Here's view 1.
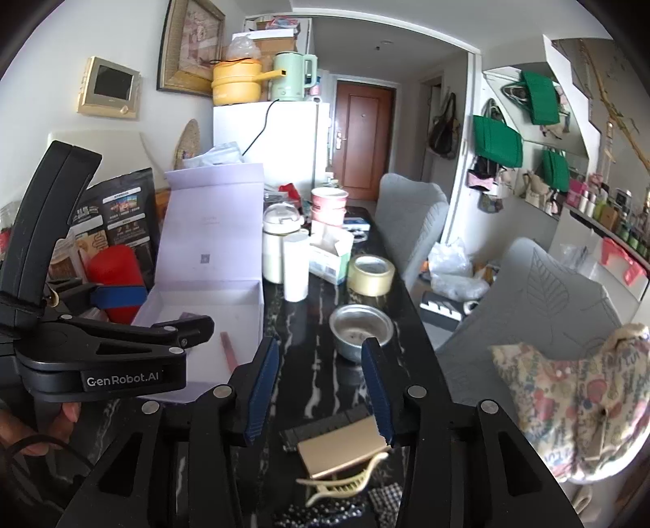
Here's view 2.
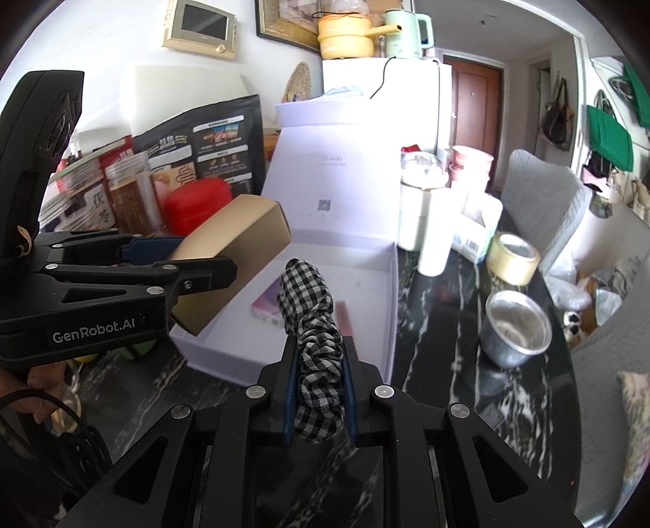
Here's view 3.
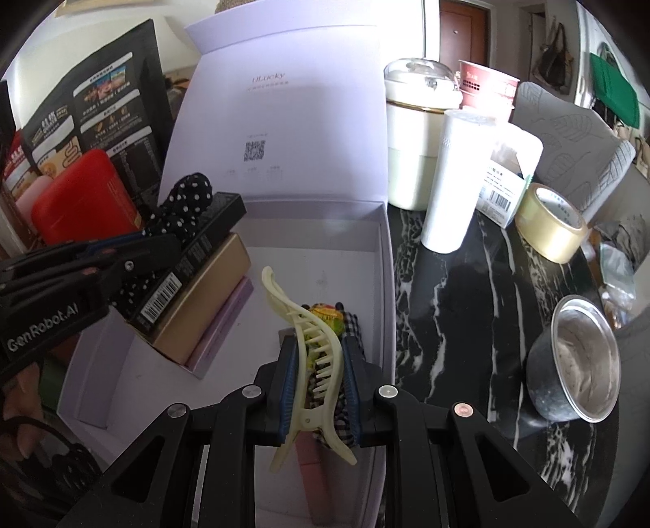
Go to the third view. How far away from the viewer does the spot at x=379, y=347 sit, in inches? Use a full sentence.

In camera coordinates, the spot at x=379, y=347 has a depth of 6 inches.

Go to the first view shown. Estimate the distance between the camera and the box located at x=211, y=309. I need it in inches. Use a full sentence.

Judging by eye, the box located at x=211, y=309 is 18 inches from the camera.

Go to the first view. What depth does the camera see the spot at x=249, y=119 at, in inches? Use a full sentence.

Along the camera's viewing axis, the spot at x=249, y=119 is 34 inches out.

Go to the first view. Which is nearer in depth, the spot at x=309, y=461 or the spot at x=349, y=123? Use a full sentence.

From the camera's viewpoint, the closer of the spot at x=309, y=461 and the spot at x=349, y=123 is the spot at x=309, y=461.

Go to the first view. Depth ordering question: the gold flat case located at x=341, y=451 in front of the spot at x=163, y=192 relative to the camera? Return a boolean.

True

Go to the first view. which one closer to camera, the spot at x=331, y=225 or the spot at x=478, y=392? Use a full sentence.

Between the spot at x=331, y=225 and the spot at x=478, y=392, the one that comes first in depth is the spot at x=478, y=392.

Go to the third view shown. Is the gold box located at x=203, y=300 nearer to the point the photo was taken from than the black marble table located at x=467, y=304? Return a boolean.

True

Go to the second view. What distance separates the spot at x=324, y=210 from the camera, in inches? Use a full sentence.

Looking through the camera, the spot at x=324, y=210 is about 14 inches away.

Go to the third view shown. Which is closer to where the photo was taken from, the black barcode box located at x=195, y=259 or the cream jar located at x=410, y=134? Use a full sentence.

In the depth comparison of the black barcode box located at x=195, y=259 and the cream jar located at x=410, y=134, the closer one is the black barcode box.

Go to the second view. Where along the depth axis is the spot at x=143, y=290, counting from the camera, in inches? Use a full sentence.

Relative to the camera, the spot at x=143, y=290 sits at a depth of 3 inches.

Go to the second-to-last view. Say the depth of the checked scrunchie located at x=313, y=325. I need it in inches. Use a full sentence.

The scene depth at the checked scrunchie located at x=313, y=325 is 4 inches.

